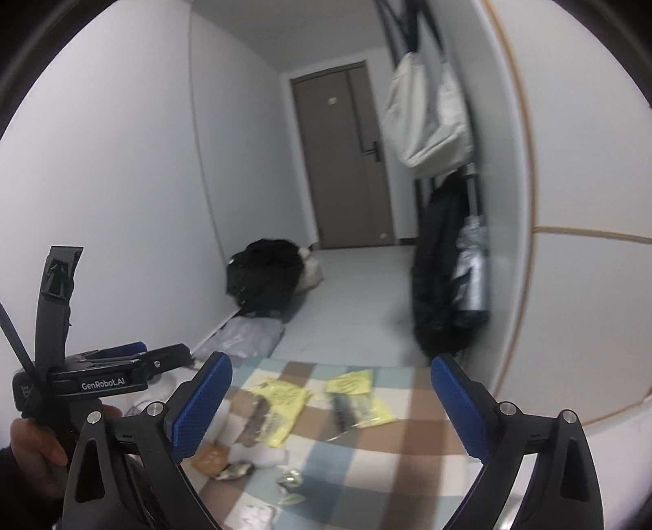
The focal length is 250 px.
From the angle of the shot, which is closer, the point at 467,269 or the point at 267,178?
the point at 467,269

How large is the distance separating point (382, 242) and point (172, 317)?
207.0cm

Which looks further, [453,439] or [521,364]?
[521,364]

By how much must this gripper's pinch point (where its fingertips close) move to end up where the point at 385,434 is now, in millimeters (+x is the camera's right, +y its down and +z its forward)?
(75, 182, 178)

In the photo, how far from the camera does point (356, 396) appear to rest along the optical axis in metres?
0.366

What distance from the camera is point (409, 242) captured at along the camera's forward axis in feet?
7.996

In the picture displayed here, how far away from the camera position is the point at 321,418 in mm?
354

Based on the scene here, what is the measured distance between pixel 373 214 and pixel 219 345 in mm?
1937

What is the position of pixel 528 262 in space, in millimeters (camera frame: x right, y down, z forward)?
(280, -27, 278)

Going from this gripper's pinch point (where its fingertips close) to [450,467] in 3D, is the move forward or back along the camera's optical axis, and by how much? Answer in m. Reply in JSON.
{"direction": "forward", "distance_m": 0.100}

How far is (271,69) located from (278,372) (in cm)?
270.0

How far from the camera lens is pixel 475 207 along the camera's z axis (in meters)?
0.440

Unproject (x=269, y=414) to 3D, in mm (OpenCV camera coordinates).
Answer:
(-100, 211, 353)

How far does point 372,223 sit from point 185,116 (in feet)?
6.445

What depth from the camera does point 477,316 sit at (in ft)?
1.419

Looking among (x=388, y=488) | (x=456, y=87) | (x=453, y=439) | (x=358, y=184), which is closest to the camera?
(x=388, y=488)

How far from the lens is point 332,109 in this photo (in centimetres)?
208.4

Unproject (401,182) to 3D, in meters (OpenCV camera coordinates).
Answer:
(0.669, -0.959, 2.222)

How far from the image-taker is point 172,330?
1039 millimetres

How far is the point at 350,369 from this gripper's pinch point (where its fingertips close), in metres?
0.342

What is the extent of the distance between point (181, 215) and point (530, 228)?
1.373m

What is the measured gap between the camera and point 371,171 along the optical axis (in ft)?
7.450

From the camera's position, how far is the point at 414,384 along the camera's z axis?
38.2 cm

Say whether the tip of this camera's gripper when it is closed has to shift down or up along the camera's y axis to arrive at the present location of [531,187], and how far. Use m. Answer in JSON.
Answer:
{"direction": "up", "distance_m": 0.161}

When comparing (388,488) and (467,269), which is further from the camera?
(467,269)

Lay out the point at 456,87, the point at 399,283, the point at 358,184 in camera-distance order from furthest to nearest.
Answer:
the point at 358,184 > the point at 399,283 > the point at 456,87

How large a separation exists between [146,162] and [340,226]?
200.5 centimetres
